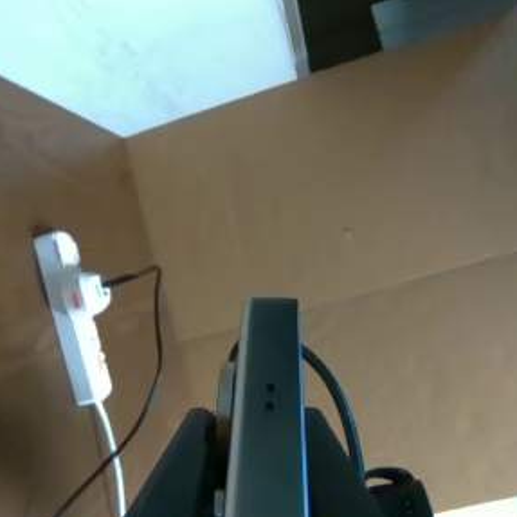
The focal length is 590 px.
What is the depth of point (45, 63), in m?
0.731
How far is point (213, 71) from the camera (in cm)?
91.6
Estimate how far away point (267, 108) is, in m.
1.072
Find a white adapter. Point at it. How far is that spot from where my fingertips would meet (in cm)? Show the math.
Where the fingertips would meet: pixel (253, 440), depth ≈ 9.5 cm
White adapter: pixel (76, 292), depth ≈ 66.5 cm
Ahead = object depth - fingertip depth = 66.5 - 9.5 = 57.0 cm
Right of the fingertips ≈ -20.6 cm
Down from the fingertips ≈ 3.4 cm
Total distance = sqrt(ahead^2 + right^2 + down^2) = sqrt(57.0^2 + (-20.6)^2 + 3.4^2) = 60.7 cm
